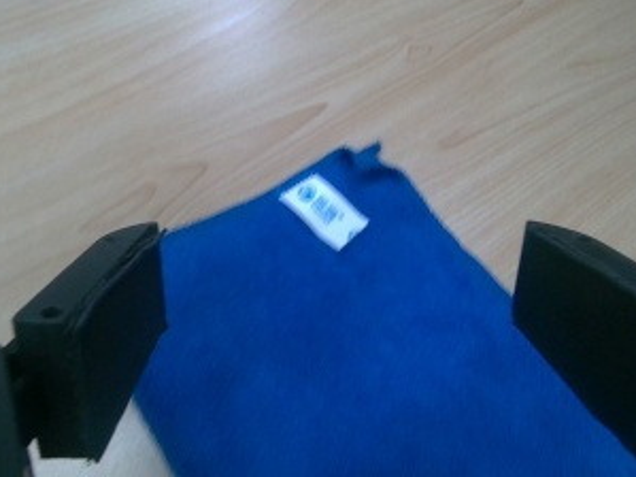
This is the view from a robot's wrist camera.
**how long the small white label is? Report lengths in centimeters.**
At full length, the small white label measures close to 3.4 cm.

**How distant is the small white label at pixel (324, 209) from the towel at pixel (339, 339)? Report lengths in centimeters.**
The towel and the small white label are 5.6 cm apart.

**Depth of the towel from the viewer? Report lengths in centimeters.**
The estimated depth of the towel from the camera is 18.0 cm.

